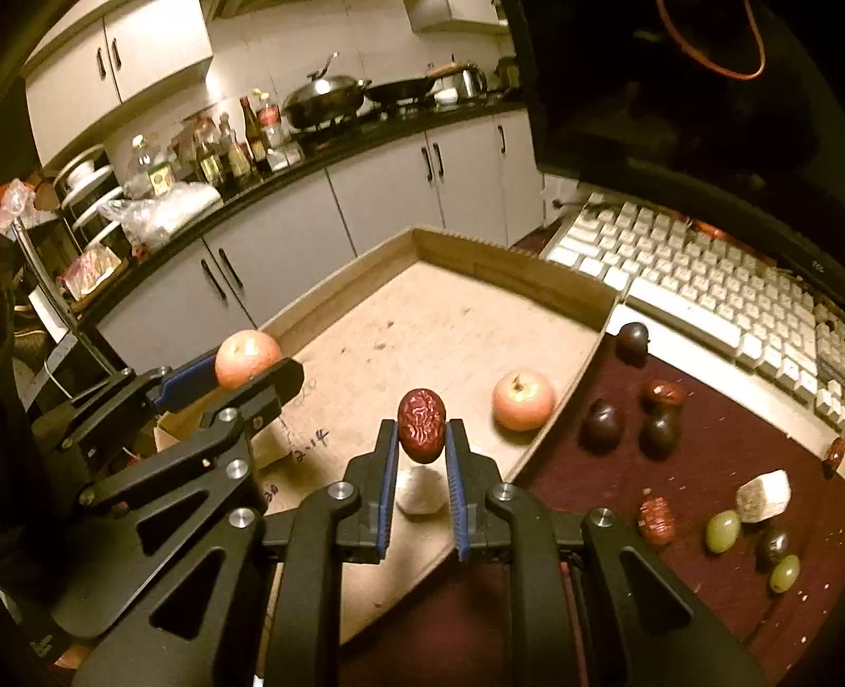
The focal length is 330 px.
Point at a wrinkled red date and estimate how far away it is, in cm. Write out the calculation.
Position in the image: (421, 416)
Opposite edges: (398, 425), (444, 425)
Apparent size = 444 - 398 = 46 px
Actual size ≈ 1.7 cm
Distance = focal length * actual size / apparent size = 330 * 1.7 / 46 = 12.2 cm
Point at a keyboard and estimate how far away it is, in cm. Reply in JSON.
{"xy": [682, 272], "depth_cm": 19.7}
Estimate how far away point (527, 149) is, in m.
1.240
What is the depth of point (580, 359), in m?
0.200
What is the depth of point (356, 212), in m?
0.891
